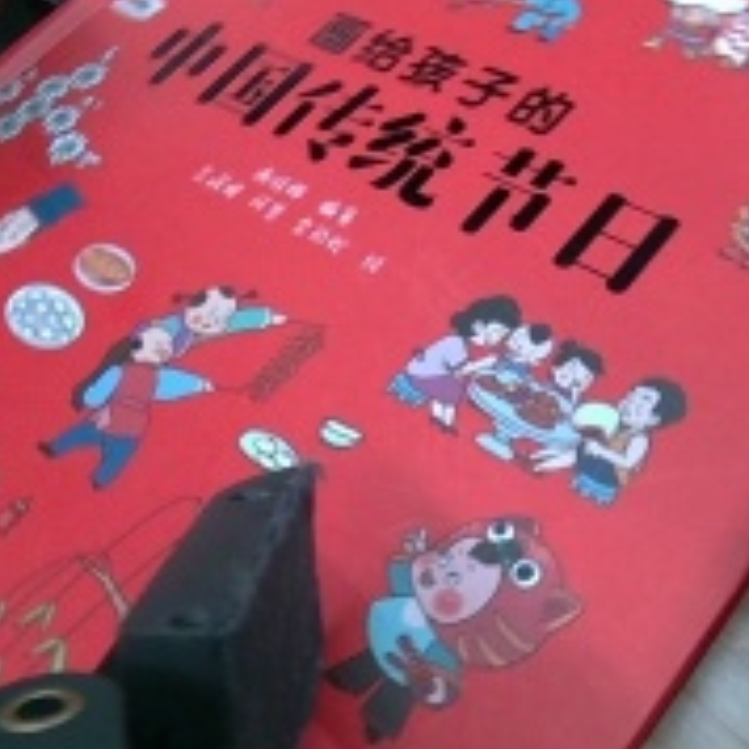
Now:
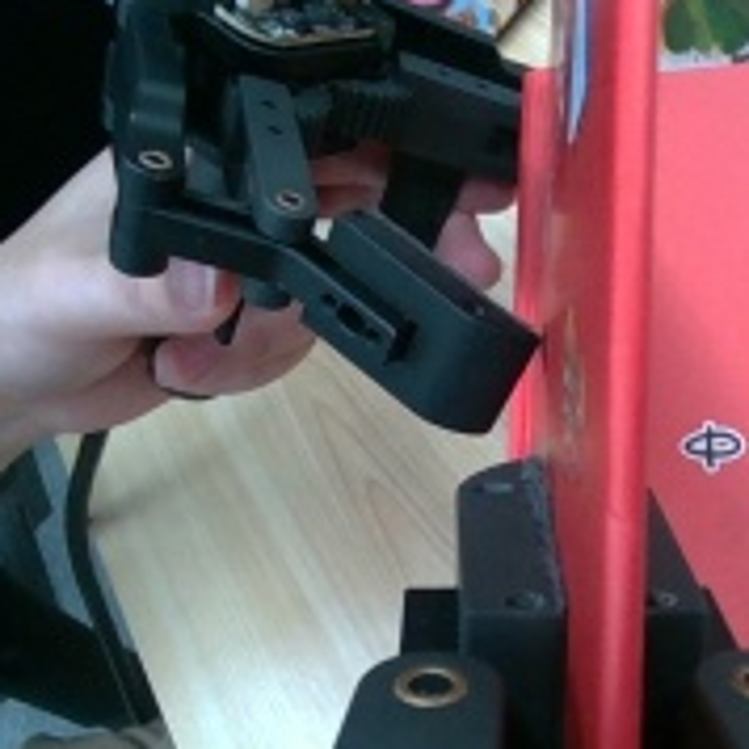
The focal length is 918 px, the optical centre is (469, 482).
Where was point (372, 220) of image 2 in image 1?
moved
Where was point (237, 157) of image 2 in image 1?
out of view
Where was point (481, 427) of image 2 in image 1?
moved
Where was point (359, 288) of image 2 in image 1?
moved
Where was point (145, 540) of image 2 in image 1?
out of view
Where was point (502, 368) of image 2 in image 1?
moved
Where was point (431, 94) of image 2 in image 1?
out of view
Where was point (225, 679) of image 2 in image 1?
out of view
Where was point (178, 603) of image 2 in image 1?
out of view
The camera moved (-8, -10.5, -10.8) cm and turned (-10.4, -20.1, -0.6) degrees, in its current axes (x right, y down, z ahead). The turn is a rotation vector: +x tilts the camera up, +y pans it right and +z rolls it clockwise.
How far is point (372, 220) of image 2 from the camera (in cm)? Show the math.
In image 1: it moved, so can't triangulate
Depth ~ 15.9 cm
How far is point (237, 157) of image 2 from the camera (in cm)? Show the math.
In image 1: out of view, so can't triangulate
Depth ~ 16.7 cm
